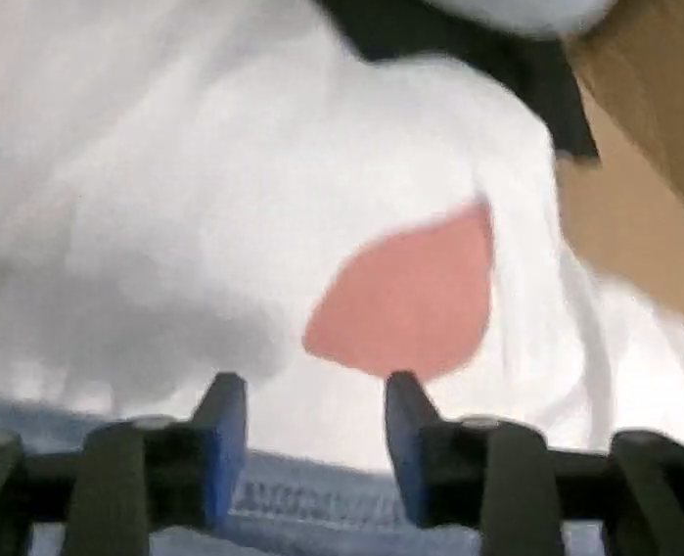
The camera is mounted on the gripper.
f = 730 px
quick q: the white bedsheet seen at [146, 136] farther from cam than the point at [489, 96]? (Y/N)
N.
